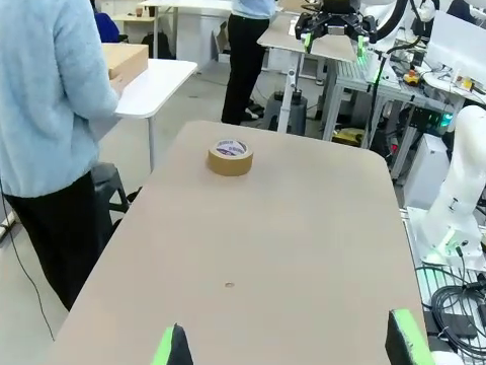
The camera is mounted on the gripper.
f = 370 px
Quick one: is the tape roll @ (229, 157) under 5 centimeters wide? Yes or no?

No

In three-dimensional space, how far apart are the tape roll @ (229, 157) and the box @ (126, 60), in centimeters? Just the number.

71.4

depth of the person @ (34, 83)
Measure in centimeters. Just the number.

63.6

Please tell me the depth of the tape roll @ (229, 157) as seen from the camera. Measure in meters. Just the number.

0.836

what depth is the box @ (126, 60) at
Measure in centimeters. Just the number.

120.1

